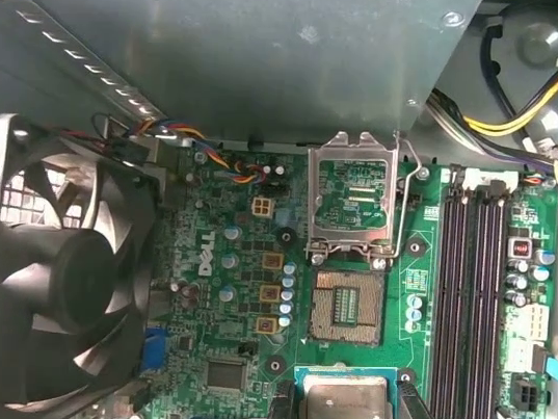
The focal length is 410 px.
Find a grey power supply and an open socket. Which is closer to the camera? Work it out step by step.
Grey power supply: pixel (244, 48), depth ≈ 14.0 cm
Open socket: pixel (347, 307), depth ≈ 23.6 cm
Comparison: 14.0 < 23.6
Answer: grey power supply
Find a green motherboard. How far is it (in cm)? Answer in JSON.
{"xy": [234, 296], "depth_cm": 23.8}
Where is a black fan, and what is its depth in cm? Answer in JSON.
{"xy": [70, 286], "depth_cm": 13.5}
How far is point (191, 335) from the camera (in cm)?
24.1
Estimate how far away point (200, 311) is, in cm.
24.1
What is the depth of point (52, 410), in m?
0.14
